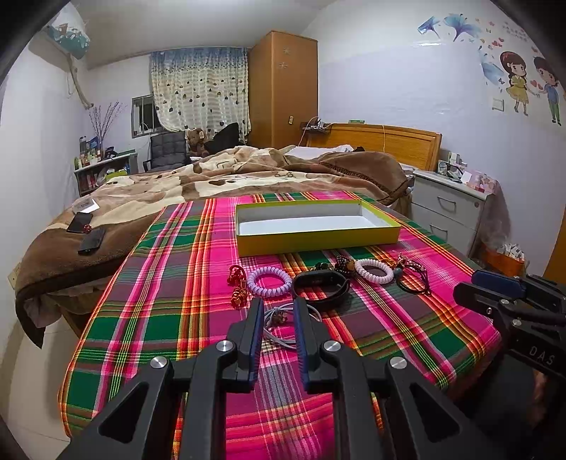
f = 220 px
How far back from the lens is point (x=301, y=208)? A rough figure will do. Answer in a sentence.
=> The range from the camera to point (x=301, y=208) is 18 in.
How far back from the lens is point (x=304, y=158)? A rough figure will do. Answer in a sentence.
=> The z-distance from the camera to point (x=304, y=158) is 65 in.
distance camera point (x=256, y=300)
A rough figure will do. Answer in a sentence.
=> From the lens, point (x=256, y=300) is about 5 in away.
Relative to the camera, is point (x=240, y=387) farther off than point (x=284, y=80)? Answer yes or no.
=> No.
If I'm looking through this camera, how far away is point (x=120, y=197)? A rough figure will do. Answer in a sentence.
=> In this image, the depth of point (x=120, y=197) is roughly 31 in.
